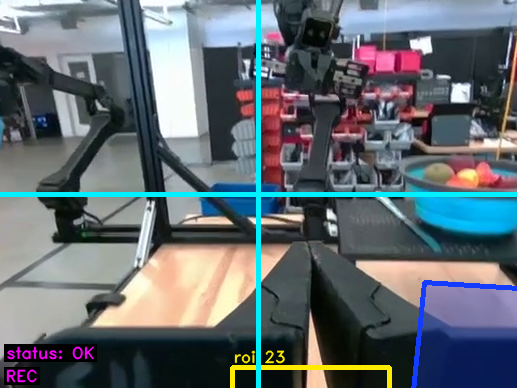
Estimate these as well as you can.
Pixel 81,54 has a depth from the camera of 5.1 meters.
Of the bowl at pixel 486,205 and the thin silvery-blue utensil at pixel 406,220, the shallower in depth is the bowl.
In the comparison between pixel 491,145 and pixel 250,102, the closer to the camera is pixel 491,145.
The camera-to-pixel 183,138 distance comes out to 5.3 meters.
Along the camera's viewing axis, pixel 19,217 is 3.7 meters out.
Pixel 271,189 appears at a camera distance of 2.7 meters.
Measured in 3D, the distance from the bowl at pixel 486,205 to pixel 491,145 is 2.0 meters.
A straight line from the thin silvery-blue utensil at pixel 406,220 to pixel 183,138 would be 5.1 meters long.
